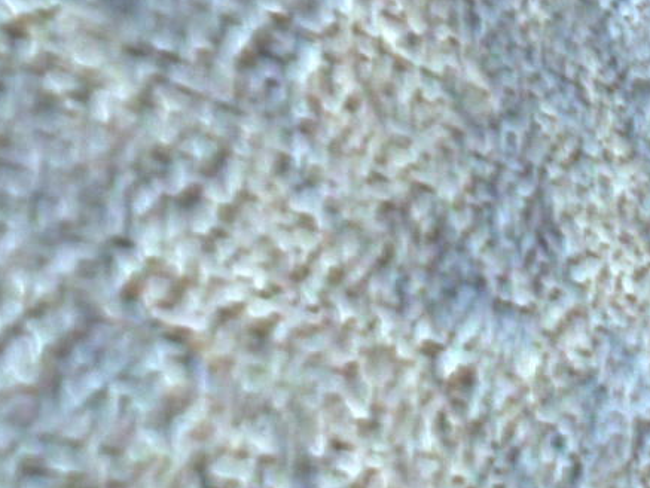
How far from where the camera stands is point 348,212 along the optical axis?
1.11 ft

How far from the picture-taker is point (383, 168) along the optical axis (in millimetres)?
353

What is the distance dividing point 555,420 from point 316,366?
0.09 meters

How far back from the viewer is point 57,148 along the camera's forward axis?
0.92 feet

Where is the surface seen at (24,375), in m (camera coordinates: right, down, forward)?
(-0.06, 0.03, 0.26)

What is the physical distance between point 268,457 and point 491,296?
0.10 metres

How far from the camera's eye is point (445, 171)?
1.22ft

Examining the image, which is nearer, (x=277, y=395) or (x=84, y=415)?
(x=84, y=415)

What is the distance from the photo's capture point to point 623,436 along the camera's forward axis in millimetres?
394

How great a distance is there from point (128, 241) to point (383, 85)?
10 centimetres

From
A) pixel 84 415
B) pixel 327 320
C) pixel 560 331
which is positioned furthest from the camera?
pixel 560 331

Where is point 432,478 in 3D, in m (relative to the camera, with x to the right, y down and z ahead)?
(0.03, 0.06, 0.33)

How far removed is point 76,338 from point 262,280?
0.18ft

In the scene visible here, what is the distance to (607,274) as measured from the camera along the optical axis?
1.35 ft

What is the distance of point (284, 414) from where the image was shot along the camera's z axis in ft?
1.00

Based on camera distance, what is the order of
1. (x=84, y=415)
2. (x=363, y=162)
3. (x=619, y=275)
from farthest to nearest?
(x=619, y=275), (x=363, y=162), (x=84, y=415)

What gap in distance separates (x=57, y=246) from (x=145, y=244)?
23 mm

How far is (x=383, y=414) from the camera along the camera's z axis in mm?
326

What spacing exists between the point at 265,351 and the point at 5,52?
87mm

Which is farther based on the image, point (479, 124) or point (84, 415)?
point (479, 124)

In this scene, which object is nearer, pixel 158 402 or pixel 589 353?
pixel 158 402

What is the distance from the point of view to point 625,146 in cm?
44

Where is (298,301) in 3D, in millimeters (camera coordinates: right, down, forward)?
(-6, 14, 318)
